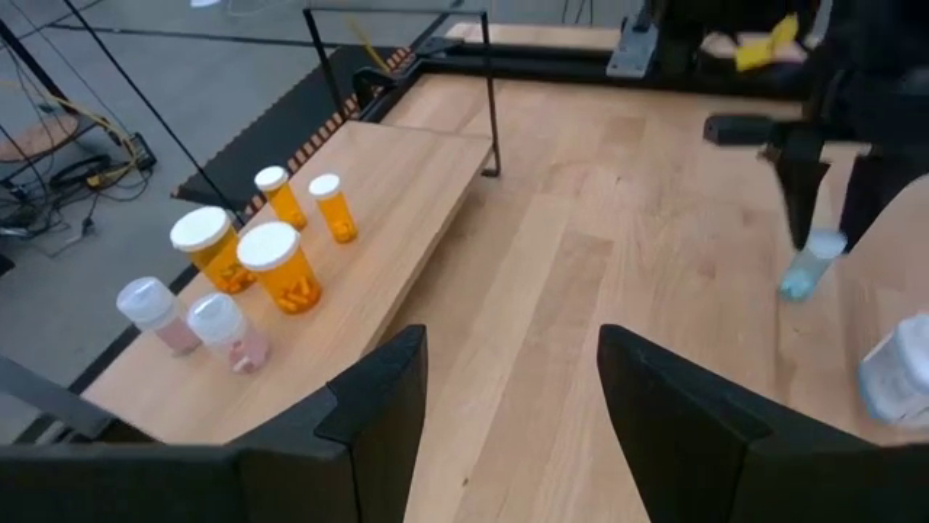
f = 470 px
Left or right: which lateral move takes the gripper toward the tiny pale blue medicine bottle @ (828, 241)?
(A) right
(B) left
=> (A) right
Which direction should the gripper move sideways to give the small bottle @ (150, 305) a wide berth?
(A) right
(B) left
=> (A) right
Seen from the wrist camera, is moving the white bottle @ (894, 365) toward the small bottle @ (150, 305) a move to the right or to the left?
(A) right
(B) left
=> (B) left
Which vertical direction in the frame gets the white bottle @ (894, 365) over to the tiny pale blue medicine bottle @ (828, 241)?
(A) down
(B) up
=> (B) up
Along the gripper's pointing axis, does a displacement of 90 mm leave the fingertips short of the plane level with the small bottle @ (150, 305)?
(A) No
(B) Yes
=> (B) Yes
